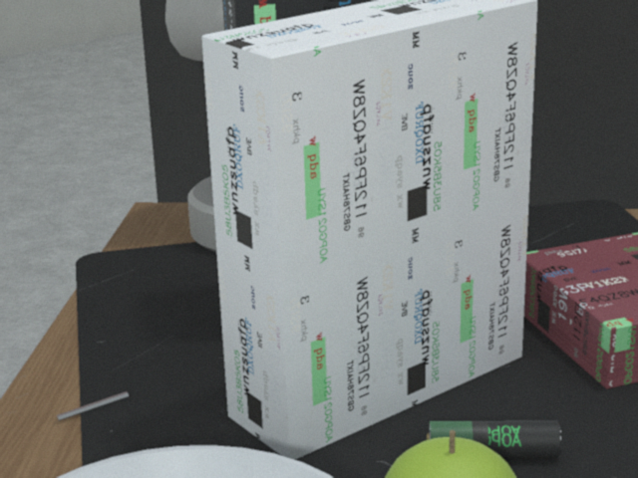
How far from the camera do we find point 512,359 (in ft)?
2.259

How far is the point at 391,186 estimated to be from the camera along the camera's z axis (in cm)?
58.6

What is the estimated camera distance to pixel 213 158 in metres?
0.580

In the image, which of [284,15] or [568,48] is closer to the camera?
[284,15]

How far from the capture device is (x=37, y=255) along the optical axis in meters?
2.441

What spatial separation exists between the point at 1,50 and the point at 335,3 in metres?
3.513

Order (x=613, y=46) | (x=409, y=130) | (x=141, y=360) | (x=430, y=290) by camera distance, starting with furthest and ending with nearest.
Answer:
(x=613, y=46) → (x=141, y=360) → (x=430, y=290) → (x=409, y=130)

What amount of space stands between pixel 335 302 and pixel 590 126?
478 millimetres

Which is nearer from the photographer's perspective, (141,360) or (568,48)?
(141,360)

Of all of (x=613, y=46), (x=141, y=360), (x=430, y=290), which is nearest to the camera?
(x=430, y=290)

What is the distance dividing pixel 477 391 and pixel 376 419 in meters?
0.065

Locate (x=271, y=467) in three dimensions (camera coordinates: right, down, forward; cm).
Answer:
(-2.1, 10.4, 53.5)

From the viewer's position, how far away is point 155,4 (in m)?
0.991

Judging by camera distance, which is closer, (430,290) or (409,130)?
(409,130)

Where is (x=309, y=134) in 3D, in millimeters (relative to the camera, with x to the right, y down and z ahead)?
(-4, -48, 543)

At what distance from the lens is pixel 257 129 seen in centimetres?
54.1

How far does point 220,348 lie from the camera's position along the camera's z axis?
2.345 ft

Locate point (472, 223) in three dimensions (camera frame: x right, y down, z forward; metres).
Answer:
(0.082, -0.008, 0.631)

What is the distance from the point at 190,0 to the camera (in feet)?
2.597

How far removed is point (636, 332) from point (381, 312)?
0.487ft

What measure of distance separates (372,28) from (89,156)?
251.9cm

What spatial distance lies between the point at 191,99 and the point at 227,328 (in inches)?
17.45

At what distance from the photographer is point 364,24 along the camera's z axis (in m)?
0.568
